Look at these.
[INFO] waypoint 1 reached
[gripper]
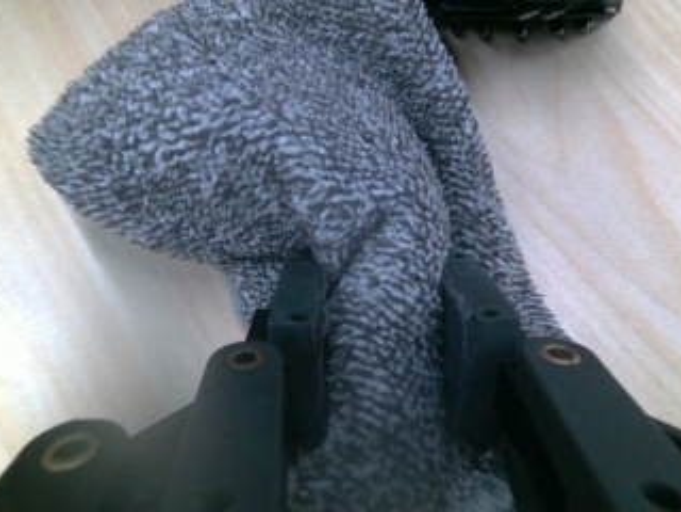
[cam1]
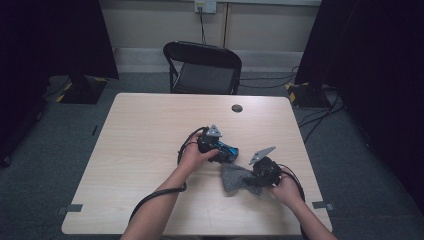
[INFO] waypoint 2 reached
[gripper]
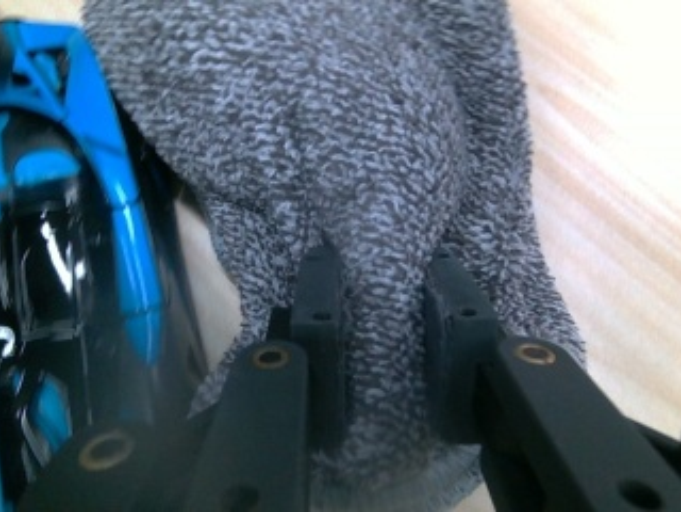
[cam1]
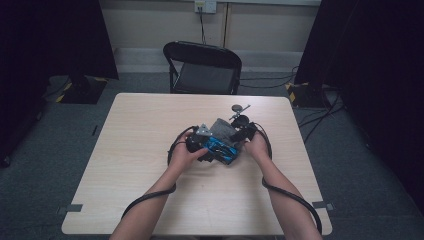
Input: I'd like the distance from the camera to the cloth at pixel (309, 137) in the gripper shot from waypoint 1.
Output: ~3.4 inches
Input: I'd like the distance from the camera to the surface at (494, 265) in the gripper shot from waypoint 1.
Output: ~3.9 inches
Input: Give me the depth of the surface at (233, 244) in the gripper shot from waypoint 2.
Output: ~3.7 inches
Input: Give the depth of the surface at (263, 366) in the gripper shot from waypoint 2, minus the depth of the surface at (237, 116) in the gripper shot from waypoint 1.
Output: -0.9 inches
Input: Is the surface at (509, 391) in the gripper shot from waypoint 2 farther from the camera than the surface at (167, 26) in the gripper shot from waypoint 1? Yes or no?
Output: no
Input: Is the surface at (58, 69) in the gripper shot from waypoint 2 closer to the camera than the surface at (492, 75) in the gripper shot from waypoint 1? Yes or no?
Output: yes
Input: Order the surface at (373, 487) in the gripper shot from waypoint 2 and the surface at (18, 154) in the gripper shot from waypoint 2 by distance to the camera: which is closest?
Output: the surface at (373, 487) in the gripper shot from waypoint 2
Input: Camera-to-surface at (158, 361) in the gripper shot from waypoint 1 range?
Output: ~4.9 inches
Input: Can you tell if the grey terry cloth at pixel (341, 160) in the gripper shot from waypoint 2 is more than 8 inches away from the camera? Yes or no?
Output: no
